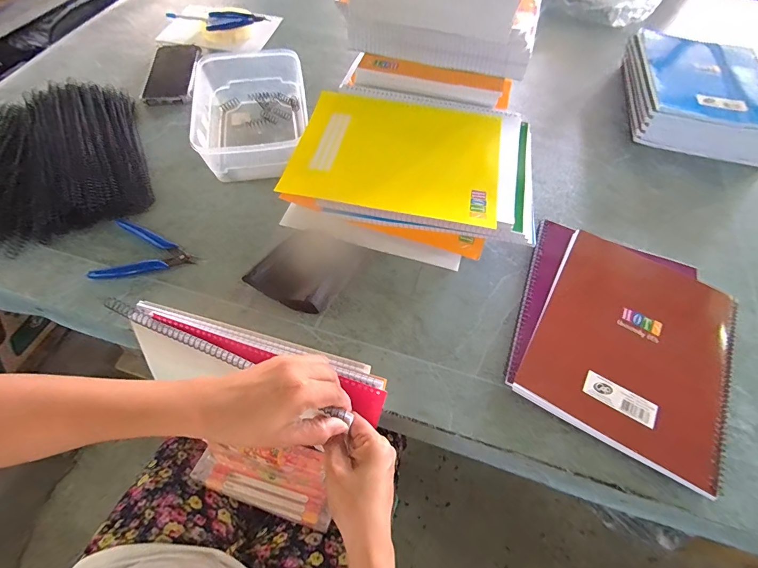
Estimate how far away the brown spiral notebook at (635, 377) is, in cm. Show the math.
Edges: (515, 326), (727, 401)
True size ≈ 25.3 cm
Apparent size = √((727 - 515)² + (401 - 326)²) = 225 px
Focal length ≈ 370 px
Depth = focal length · true size / apparent size = 370 · 25.3 / 225 = 41.6 cm
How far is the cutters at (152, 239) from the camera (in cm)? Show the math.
Edges: (86, 273), (196, 258)
True size ≈ 13.8 cm
Apparent size = √((196 - 86)² + (273 - 258)²) = 111 px
Depth = focal length · true size / apparent size = 370 · 13.8 / 111 = 46.0 cm
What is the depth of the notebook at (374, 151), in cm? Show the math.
Edges: (296, 146), (499, 179)
True size ≈ 25.4 cm
Apparent size = √((499 - 296)² + (179 - 146)²) = 206 px
Depth = focal length · true size / apparent size = 370 · 25.4 / 206 = 45.6 cm
